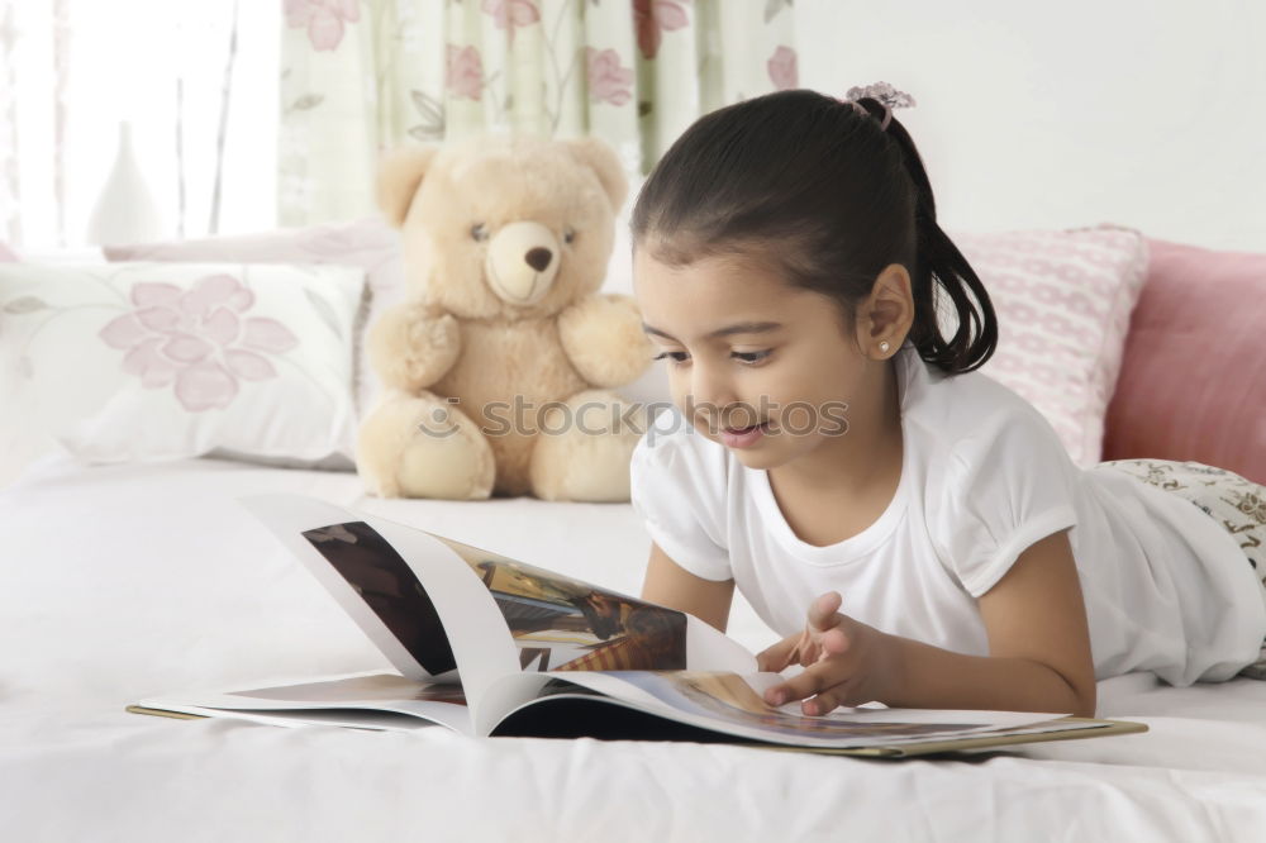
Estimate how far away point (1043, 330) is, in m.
3.350
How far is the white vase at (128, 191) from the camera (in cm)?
381.3
